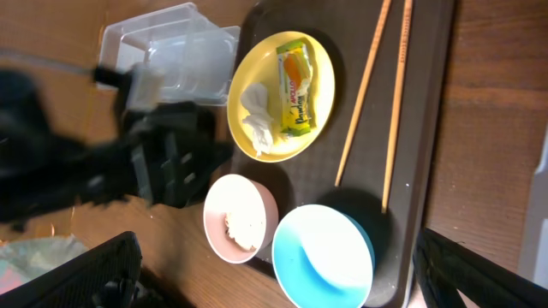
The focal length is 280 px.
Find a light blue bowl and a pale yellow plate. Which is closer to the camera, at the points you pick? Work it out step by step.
Light blue bowl: at (312, 291), depth ≈ 32.8 cm
Pale yellow plate: at (258, 68), depth ≈ 42.8 cm
Comparison: 32.8 < 42.8
Closer to the camera: light blue bowl
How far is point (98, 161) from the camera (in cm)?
24.7
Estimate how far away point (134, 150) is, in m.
0.252
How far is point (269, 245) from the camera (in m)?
0.392
